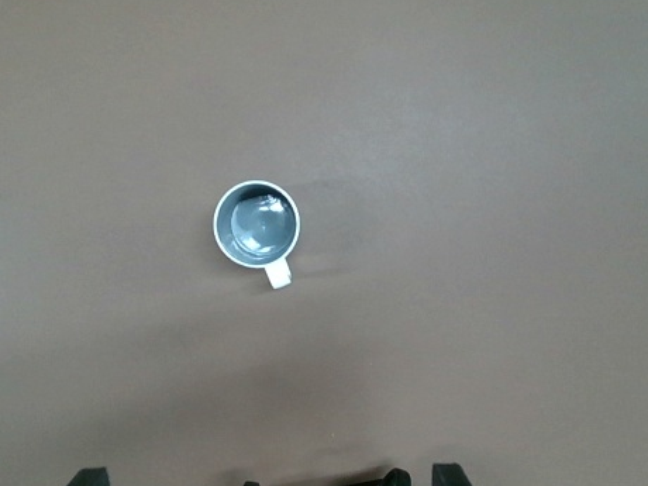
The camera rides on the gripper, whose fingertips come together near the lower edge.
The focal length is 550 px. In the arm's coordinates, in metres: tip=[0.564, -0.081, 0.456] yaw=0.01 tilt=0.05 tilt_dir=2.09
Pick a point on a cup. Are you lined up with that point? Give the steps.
Cup: pixel (255, 217)
Going straight down, the gripper lands at: (303, 299)
Offset right in the picture: about -0.050 m
Offset up in the picture: about 0.092 m
Picture right, in the arm's axes = (cos(yaw), sin(yaw)) = (cos(0.01), sin(0.01)) = (1.000, 0.010)
Picture up, in the arm's axes = (-sin(yaw), cos(yaw)) = (-0.010, 1.000)
Move = offset right * picture right + offset up * picture up = -0.050 * (1.000, 0.010) + 0.092 * (-0.010, 1.000) = (-0.051, 0.091) m
Target = tip + move = (0.564, -0.081) + (-0.051, 0.091) = (0.513, 0.010) m
Distance to move = sqrt((-0.051)^2 + 0.091^2) = 0.104 m
Lined up (within 0.02 m)? 0.104 >= 0.02, so no
